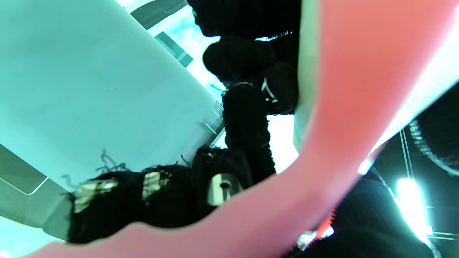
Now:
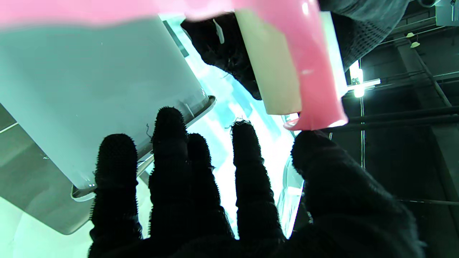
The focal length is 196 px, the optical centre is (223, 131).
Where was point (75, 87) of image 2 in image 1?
[99, 139]
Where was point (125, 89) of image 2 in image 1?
[145, 126]
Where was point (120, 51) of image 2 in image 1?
[130, 90]
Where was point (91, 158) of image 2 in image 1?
hidden
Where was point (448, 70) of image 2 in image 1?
out of view
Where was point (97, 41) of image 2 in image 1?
[107, 88]
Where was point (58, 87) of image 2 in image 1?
[84, 144]
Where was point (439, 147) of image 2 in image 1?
out of view
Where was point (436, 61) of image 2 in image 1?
out of view
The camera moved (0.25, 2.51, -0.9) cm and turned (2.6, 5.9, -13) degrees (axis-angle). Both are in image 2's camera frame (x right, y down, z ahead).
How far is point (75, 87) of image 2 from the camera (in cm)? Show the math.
Match in image 1: (99, 139)
Lens distortion: small
With the camera's turn undone = (99, 139) rotated by (-2.6, -5.9, 13) degrees = (69, 116)
Disparity in y = 116 - 87 = 29 px
Pixels from centre = 116 - 131 = -15 px
Depth = (focal length · move down - pixels from centre · move ahead) / disparity = (196 · 2.51 - (-15) · (-0.9)) / 29 = (491.96 - 13.5) / 29 = 478.46 / 29 = 16.5 cm
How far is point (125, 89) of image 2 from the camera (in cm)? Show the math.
Match in image 1: (145, 126)
Lens distortion: small
With the camera's turn undone = (145, 126) rotated by (-2.6, -5.9, 13) degrees = (123, 114)
Disparity in y = 114 - 89 = 25 px
Pixels from centre = 114 - 131 = -17 px
Depth = (focal length · move down - pixels from centre · move ahead) / disparity = (196 · 2.51 - (-17) · (-0.9)) / 25 = (491.96 - 15.3) / 25 = 476.66 / 25 = 19.1 cm
